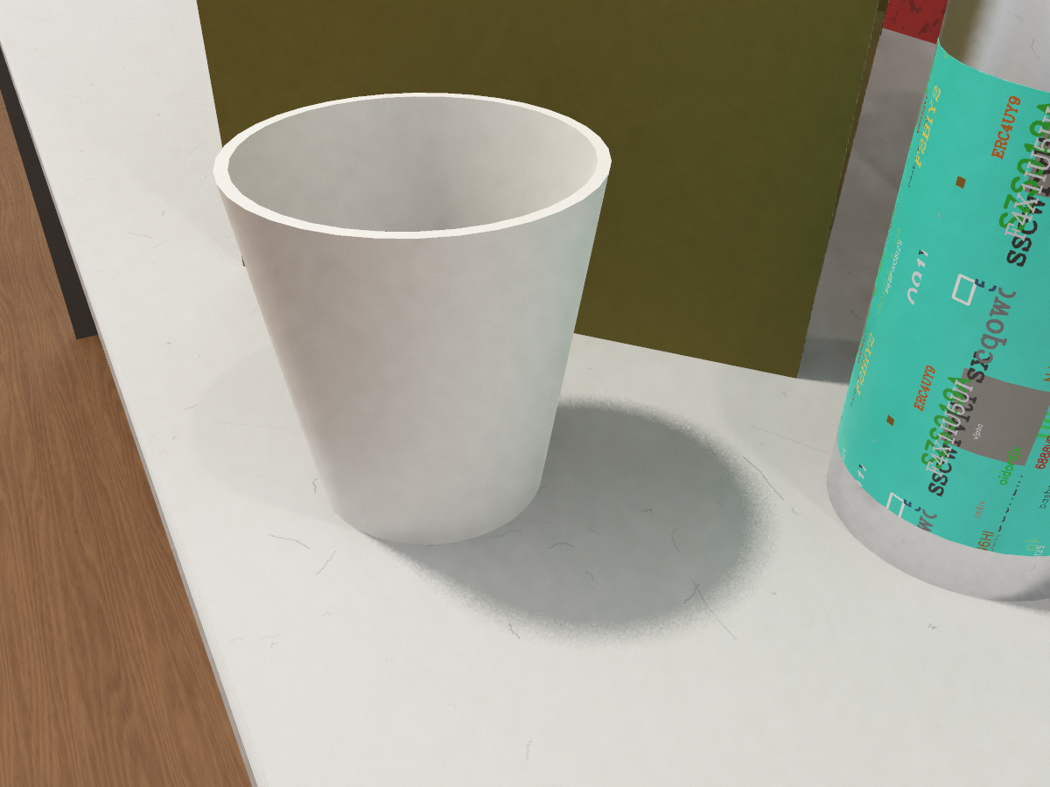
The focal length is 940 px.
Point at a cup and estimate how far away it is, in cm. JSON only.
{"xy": [424, 316], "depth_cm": 18.7}
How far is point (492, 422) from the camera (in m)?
0.214
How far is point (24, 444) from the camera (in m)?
1.484
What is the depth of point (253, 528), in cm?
24.1
